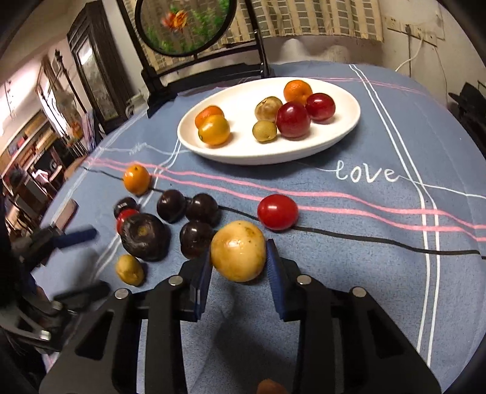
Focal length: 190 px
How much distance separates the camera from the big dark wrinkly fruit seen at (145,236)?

Estimated at 14.7 cm.

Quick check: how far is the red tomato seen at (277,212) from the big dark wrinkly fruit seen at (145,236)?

Looks like 11.4 cm.

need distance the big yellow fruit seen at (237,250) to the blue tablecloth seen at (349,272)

It comes to 7.7 cm.

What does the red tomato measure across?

3.1 cm, roughly.

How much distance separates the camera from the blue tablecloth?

It's roughly 10.3 cm from the lens.

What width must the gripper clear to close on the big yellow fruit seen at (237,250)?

Around 3.5 cm across.

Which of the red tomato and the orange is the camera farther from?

The orange is the farther one.

